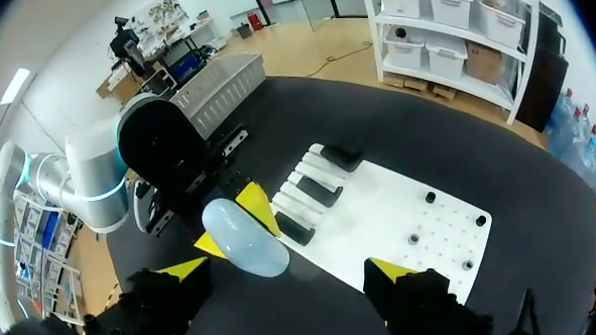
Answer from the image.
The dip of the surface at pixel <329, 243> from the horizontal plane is 1 degree.
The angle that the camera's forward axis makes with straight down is 40 degrees.
